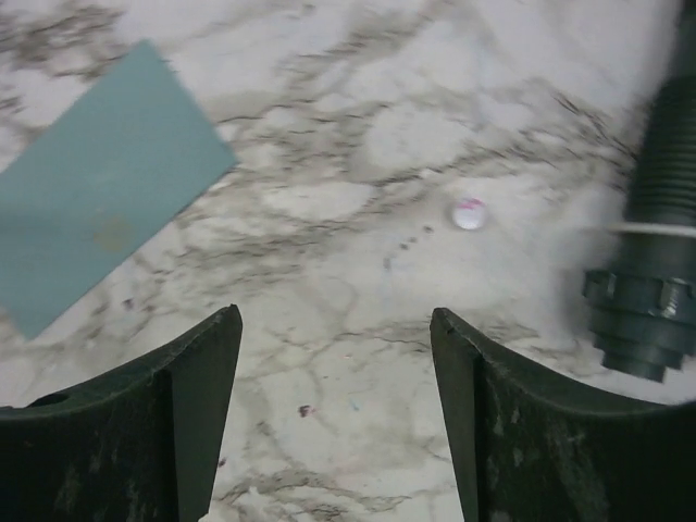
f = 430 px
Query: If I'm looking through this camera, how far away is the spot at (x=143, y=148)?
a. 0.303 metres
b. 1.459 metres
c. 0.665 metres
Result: a.
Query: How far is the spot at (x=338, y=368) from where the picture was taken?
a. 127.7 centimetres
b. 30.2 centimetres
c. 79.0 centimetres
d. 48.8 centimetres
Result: b.
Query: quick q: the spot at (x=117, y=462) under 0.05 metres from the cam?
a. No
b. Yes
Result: a.
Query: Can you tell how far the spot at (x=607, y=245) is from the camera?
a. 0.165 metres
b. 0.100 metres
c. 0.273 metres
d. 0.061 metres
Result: c.
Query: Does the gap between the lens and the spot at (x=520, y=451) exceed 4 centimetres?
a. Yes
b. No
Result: a.
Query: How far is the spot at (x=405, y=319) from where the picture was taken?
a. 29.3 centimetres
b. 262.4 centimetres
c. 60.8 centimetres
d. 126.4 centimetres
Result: a.
